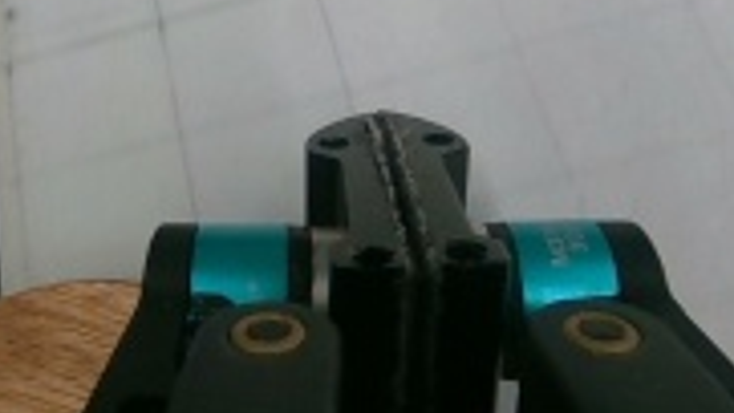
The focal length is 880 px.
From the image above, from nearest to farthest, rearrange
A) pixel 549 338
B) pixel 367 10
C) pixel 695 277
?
pixel 549 338 < pixel 695 277 < pixel 367 10

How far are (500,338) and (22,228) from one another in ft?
0.221

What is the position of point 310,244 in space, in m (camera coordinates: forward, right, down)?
(0.084, -0.006, 0.004)

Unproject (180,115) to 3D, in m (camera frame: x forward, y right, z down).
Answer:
(0.117, -0.025, -0.012)

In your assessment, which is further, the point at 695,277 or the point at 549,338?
the point at 695,277

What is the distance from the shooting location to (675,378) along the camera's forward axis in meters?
0.064

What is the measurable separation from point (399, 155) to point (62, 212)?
0.159 ft

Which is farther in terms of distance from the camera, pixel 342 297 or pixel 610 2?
pixel 610 2

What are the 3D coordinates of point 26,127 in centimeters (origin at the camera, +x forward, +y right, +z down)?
(11.8, -4.7, -1.1)

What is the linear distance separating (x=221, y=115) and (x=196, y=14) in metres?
0.017

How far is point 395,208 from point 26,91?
6.4 centimetres

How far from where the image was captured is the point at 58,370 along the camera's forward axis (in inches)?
3.65

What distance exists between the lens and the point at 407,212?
0.084m

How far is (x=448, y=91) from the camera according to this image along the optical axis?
0.382 ft

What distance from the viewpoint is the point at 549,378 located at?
0.066 metres

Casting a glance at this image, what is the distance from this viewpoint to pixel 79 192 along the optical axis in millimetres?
114

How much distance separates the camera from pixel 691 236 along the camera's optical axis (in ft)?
0.344

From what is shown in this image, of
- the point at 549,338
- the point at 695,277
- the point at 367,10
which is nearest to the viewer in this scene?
the point at 549,338

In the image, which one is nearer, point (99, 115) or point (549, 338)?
point (549, 338)

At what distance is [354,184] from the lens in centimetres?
8.7

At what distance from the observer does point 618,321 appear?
0.231ft

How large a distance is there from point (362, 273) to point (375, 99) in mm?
47

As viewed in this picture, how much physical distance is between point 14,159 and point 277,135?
36mm
